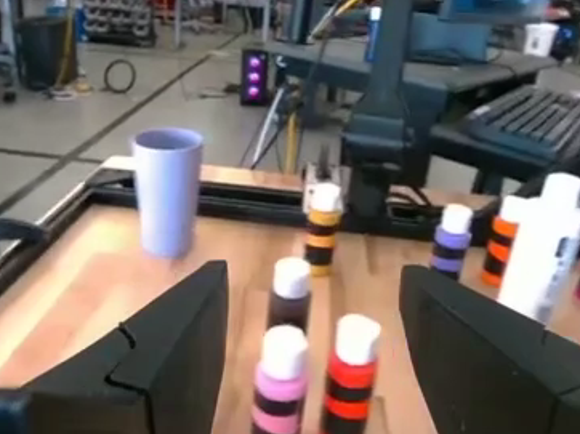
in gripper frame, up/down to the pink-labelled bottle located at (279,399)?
0.173 meters down
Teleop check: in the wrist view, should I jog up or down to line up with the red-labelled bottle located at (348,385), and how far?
0.177 meters down
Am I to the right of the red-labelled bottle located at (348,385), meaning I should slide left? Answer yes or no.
No
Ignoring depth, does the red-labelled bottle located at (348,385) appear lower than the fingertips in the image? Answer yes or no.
Yes
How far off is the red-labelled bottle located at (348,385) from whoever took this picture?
0.338 meters
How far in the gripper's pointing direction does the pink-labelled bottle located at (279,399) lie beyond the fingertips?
0.160 meters
